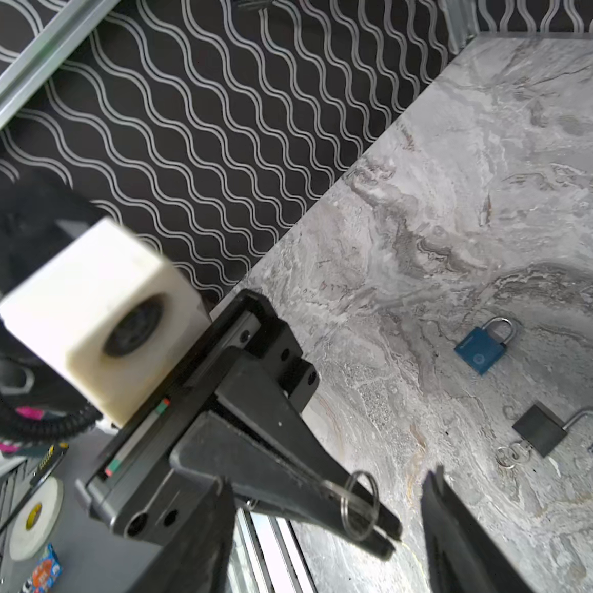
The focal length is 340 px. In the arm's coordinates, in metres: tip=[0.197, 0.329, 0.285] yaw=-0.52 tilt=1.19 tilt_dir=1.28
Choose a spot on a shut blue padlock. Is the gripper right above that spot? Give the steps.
Shut blue padlock: at (483, 347)
Going straight down, the gripper lands at: (365, 510)
Offset right in the image ≈ 0.043 m
Offset up in the image ≈ 0.160 m
Image right, in the arm's axes = (cos(yaw), sin(yaw)) = (cos(-0.52), sin(-0.52)) = (0.868, -0.497)
Image up, in the arm's axes = (-sin(yaw), cos(yaw)) = (0.497, 0.868)
Move = offset right × image right + offset up × image up = 0.043 × (0.868, -0.497) + 0.160 × (0.497, 0.868) = (0.117, 0.118) m
Target = tip + move = (0.197, 0.329) + (0.117, 0.118) = (0.314, 0.447) m
Distance to move = √(0.117² + 0.118²) = 0.166 m
Lined up (within 0.02 m)? 0.166 ≥ 0.02, so no
